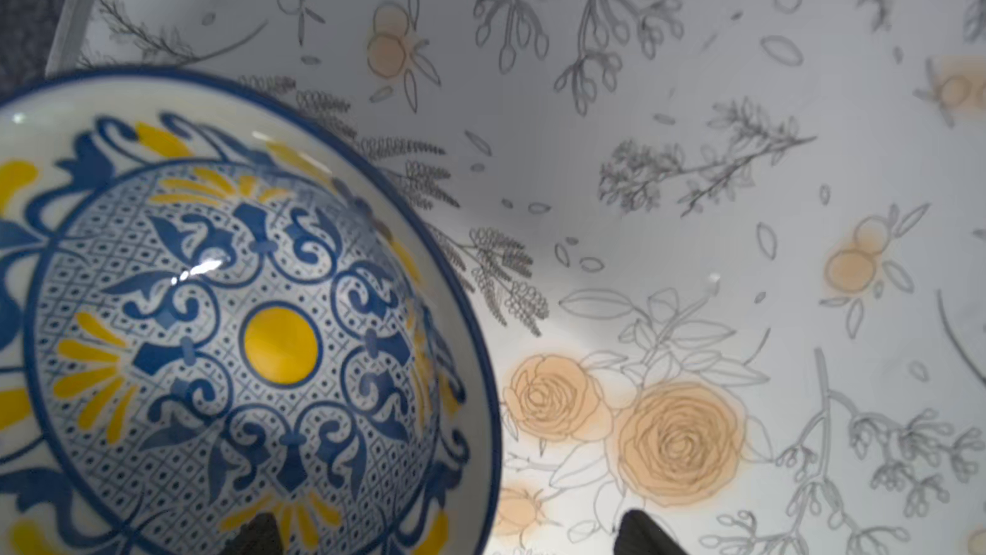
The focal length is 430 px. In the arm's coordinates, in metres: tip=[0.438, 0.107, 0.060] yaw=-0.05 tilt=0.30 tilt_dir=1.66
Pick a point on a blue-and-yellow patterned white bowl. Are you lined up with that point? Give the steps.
Blue-and-yellow patterned white bowl: pixel (179, 333)
Where the gripper would land: (444, 531)
Offset right in the image ≈ -0.078 m
Offset up in the image ≈ 0.033 m
Image right, in the arm's axes = (cos(yaw), sin(yaw)) = (cos(-0.05), sin(-0.05)) = (0.999, -0.050)
Image up, in the arm's axes = (-sin(yaw), cos(yaw)) = (0.050, 0.999)
Move = offset right × image right + offset up × image up = -0.078 × (0.999, -0.050) + 0.033 × (0.050, 0.999) = (-0.076, 0.037) m
Goal = tip + move = (0.438, 0.107) + (-0.076, 0.037) = (0.362, 0.144) m
Length of the move = √((-0.076)² + 0.037²) = 0.085 m
Lined up (within 0.02 m)? 0.085 ≥ 0.02, so no
